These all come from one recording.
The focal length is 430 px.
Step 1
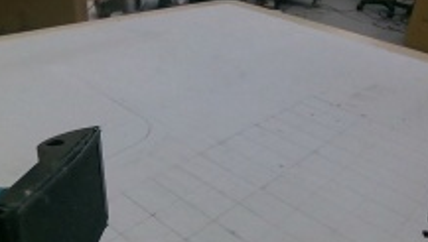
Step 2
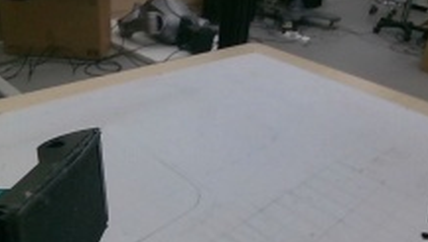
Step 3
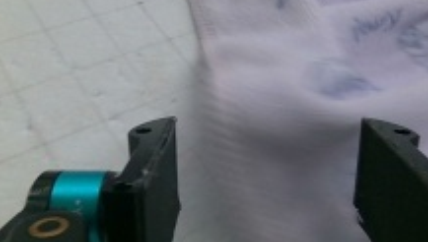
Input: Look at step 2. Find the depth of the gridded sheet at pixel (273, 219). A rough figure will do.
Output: approx. 0.32m
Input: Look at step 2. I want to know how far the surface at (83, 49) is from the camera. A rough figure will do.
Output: approx. 2.36m
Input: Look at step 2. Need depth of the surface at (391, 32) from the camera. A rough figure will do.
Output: approx. 3.63m
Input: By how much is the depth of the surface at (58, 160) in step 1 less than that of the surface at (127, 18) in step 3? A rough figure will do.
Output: 0.09m
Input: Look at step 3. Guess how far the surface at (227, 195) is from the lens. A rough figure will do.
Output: approx. 0.13m
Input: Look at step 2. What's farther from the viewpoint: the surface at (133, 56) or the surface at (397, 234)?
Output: the surface at (133, 56)
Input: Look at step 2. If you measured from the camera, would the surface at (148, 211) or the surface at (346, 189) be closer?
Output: the surface at (148, 211)
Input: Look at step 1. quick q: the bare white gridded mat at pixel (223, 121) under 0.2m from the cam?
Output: no
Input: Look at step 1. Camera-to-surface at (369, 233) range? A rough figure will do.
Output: approx. 0.21m
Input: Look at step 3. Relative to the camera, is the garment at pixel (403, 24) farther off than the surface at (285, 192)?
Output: yes
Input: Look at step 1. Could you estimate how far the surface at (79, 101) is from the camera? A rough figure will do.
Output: approx. 0.32m
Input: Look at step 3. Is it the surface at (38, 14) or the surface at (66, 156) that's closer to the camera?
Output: the surface at (66, 156)
